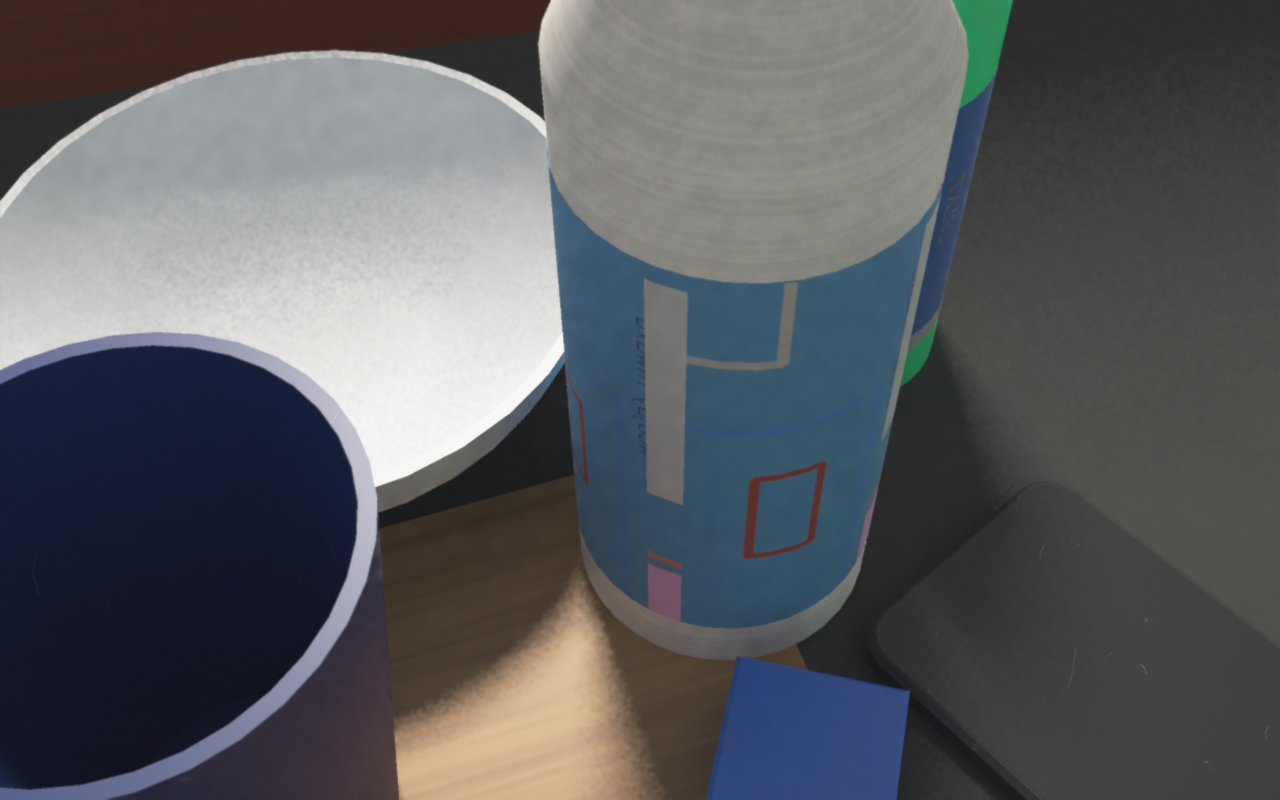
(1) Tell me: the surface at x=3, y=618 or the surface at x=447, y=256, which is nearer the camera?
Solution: The surface at x=3, y=618.
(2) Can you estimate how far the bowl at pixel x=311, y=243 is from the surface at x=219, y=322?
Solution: 35 mm.
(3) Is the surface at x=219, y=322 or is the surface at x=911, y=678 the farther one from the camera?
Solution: The surface at x=219, y=322.
